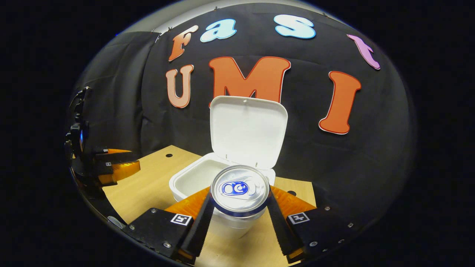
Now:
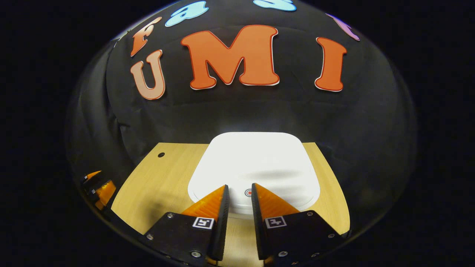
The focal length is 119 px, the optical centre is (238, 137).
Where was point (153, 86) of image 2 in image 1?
[180, 95]
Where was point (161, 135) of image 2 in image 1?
[175, 139]
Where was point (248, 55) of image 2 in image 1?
[260, 88]
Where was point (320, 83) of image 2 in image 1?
[324, 124]
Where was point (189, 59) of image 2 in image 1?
[212, 81]
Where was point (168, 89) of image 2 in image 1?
[191, 102]
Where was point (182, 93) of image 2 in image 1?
[201, 109]
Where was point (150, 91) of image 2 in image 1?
[177, 100]
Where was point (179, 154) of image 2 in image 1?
[185, 160]
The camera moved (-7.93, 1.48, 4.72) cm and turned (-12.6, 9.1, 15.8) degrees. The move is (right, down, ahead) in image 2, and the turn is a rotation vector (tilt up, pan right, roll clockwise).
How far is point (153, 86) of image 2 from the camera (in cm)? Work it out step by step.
Same point in image 1: (180, 95)
Lens distortion: too large to triangulate
Depth ≈ 42.3 cm
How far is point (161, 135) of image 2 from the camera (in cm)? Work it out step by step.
Same point in image 1: (175, 139)
Lens distortion: too large to triangulate
Depth ≈ 69.2 cm
